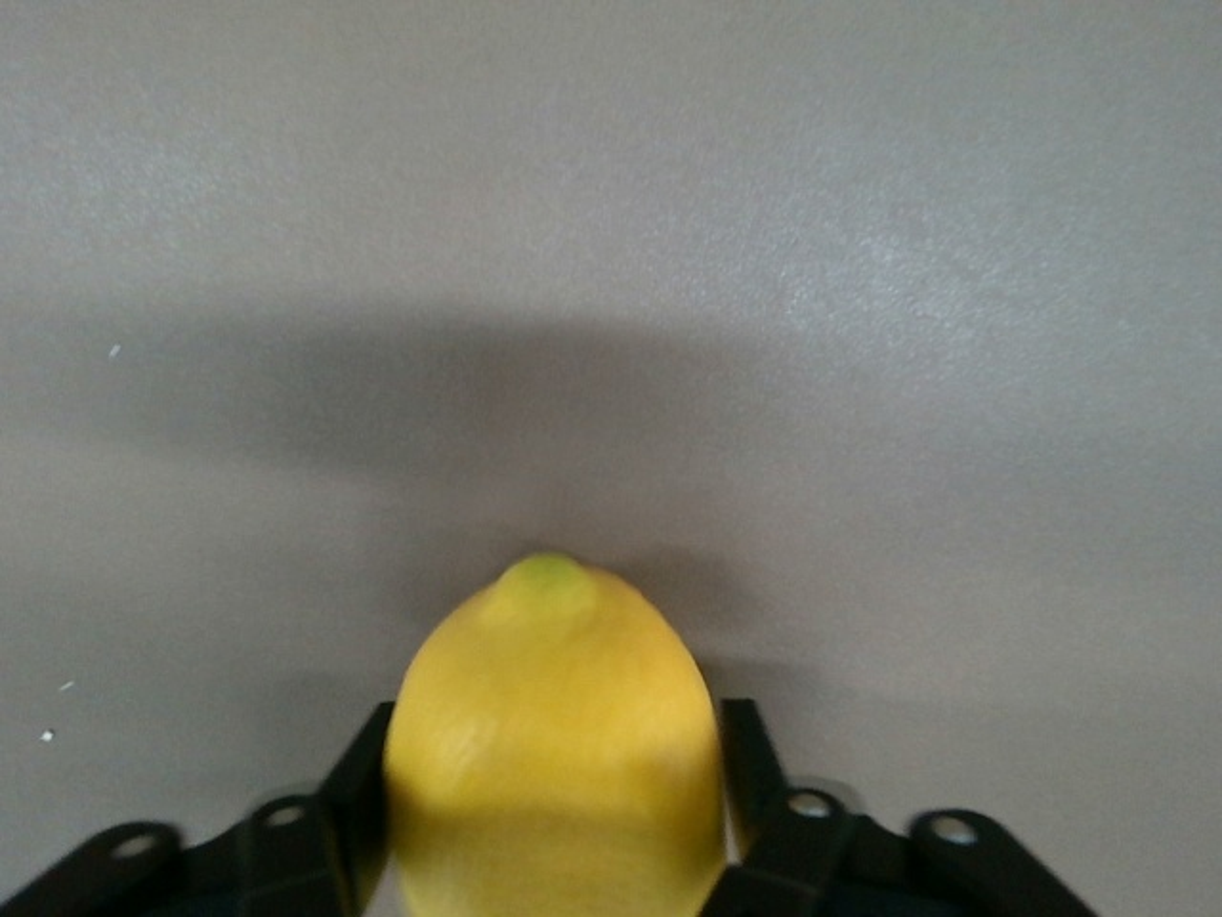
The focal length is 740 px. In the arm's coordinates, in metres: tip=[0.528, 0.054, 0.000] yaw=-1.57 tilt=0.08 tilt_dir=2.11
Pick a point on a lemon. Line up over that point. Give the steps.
Lemon: pixel (554, 738)
Spot straight below the gripper: (567, 730)
Offset right in the picture ≈ 0.004 m
Offset up in the picture ≈ 0.024 m
Picture right, in the arm's axes = (cos(yaw), sin(yaw)) = (cos(-1.57), sin(-1.57)) = (0.001, -1.000)
Picture up, in the arm's axes = (-sin(yaw), cos(yaw)) = (1.000, 0.001)
Move = offset right × picture right + offset up × picture up = 0.004 × (0.001, -1.000) + 0.024 × (1.000, 0.001) = (0.024, -0.004) m
Goal = tip + move = (0.528, 0.054) + (0.024, -0.004) = (0.552, 0.050) m
Distance to move = √(0.024² + (-0.004)²) = 0.024 m
Lined up before moving (within 0.02 m)? 0.024 ≥ 0.02, so no
